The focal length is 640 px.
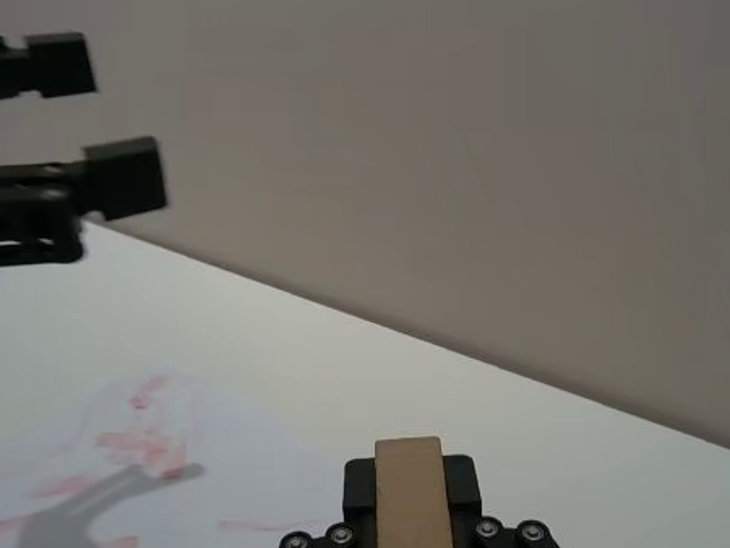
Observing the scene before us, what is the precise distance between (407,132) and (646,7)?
153 millimetres

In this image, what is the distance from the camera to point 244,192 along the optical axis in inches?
20.34

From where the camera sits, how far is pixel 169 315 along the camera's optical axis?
481mm

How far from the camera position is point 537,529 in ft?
0.44

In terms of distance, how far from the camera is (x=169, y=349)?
44.4 centimetres

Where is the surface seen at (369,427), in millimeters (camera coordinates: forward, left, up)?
(375, -3, -91)

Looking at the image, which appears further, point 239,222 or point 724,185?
point 239,222

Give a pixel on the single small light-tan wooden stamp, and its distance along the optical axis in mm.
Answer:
(414,524), 140 mm

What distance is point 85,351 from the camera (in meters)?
0.44

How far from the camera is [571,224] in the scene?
1.197ft

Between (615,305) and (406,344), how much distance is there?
146 millimetres

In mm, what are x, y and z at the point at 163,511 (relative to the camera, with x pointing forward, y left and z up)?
(320, 102, -120)

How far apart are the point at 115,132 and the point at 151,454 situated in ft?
1.10

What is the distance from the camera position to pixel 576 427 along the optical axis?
37.3cm

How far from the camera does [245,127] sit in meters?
0.49

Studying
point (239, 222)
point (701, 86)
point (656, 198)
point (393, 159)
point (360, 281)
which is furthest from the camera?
point (239, 222)

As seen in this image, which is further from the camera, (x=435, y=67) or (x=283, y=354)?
(x=283, y=354)

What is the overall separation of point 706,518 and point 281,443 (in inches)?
9.05
